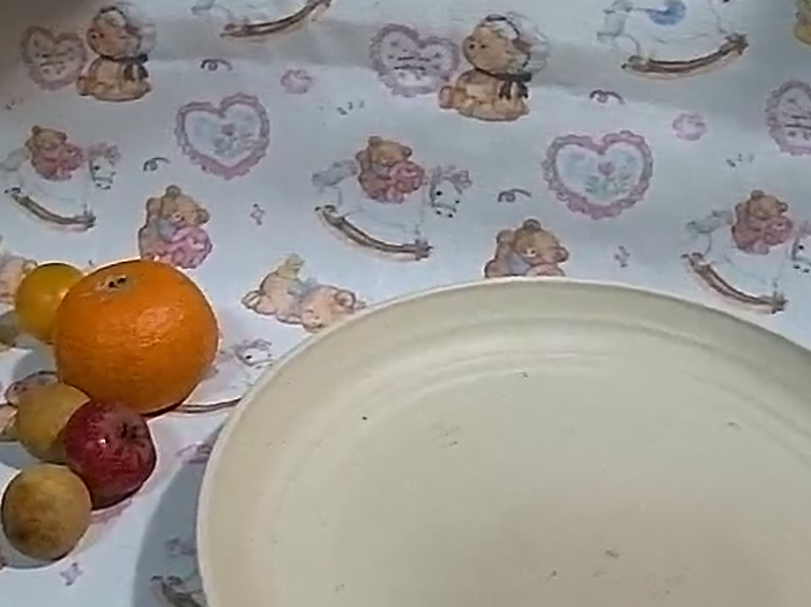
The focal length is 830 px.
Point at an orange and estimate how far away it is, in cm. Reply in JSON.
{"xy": [134, 329], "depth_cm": 23.1}
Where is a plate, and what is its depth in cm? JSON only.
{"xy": [486, 487], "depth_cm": 21.3}
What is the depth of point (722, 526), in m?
0.20
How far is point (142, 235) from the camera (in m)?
0.31
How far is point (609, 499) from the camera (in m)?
0.21
